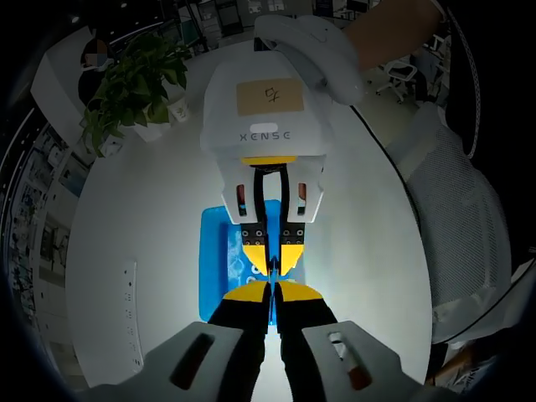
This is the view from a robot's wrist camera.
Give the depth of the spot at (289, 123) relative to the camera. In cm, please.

6.1 cm

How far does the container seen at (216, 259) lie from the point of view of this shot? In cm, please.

26.2 cm

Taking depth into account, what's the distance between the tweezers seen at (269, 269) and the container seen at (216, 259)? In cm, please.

12.9 cm

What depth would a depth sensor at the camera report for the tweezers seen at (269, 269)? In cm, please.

16.9 cm

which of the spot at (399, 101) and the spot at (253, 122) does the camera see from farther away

the spot at (399, 101)

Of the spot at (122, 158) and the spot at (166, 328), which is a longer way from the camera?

the spot at (122, 158)

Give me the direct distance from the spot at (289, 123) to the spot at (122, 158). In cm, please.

71.6 cm

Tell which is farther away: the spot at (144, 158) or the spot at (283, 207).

the spot at (144, 158)

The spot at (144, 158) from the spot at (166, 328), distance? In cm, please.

47.7 cm

